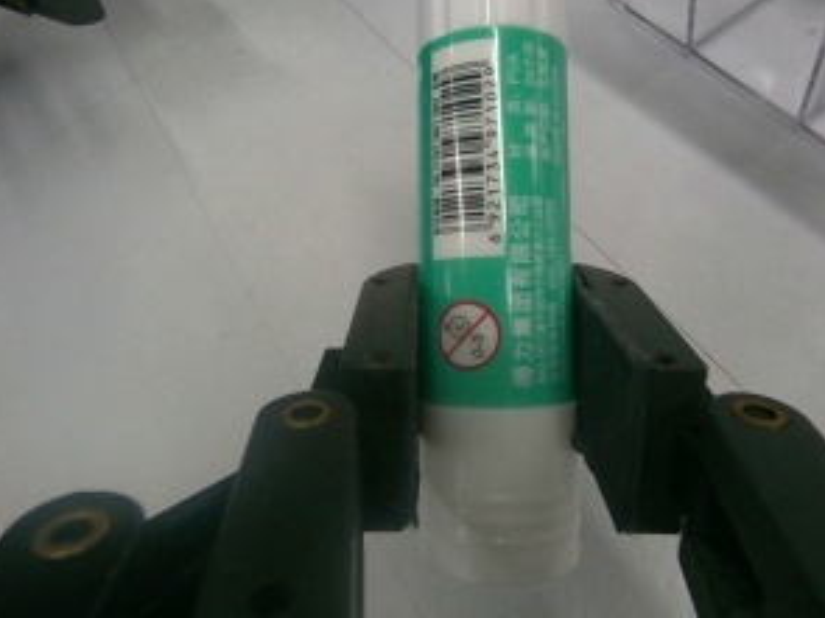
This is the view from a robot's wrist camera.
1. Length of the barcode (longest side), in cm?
2.3 cm
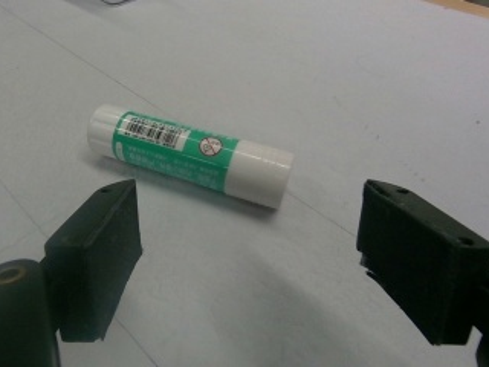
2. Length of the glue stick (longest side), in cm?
9.5 cm
